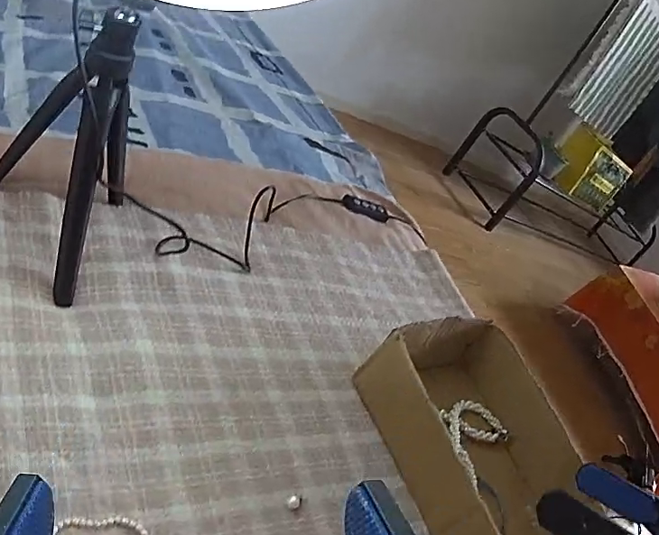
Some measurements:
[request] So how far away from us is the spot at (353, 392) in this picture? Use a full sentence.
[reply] From the viewpoint of this photo, the spot at (353, 392) is 458 mm away.
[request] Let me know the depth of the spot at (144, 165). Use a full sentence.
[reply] The spot at (144, 165) has a depth from the camera of 528 mm.
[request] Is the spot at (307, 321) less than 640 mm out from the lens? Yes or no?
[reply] Yes.
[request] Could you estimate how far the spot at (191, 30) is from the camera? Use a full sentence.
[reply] The distance between the lens and the spot at (191, 30) is 990 mm.
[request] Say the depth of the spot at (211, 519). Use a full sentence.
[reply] The estimated depth of the spot at (211, 519) from the camera is 303 mm.
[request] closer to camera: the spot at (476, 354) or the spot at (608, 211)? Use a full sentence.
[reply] Looking at the spot at (476, 354) and the spot at (608, 211), the camera sits closer to the spot at (476, 354).
